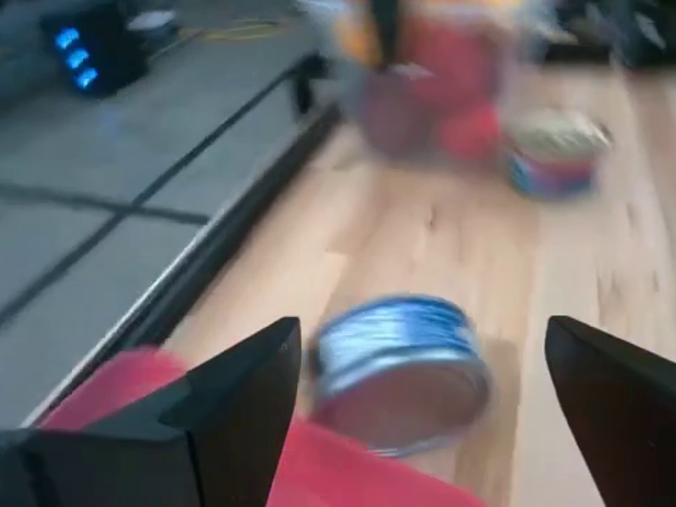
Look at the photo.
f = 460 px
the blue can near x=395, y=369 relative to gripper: 0.3 in left, 2.0 in down, 2.4 in forward
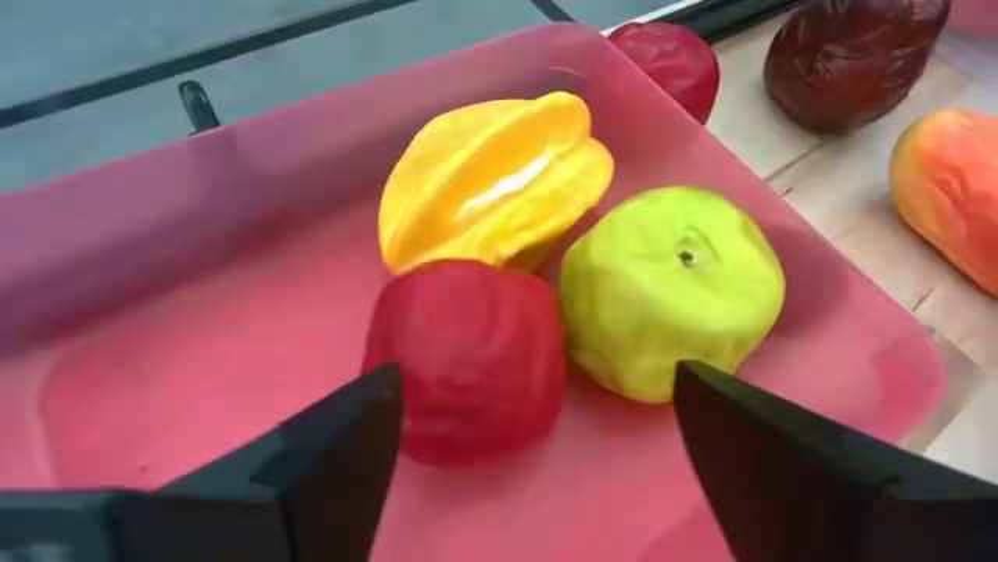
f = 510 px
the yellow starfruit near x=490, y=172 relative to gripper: 0.6 in left, 1.3 in up, 3.3 in forward
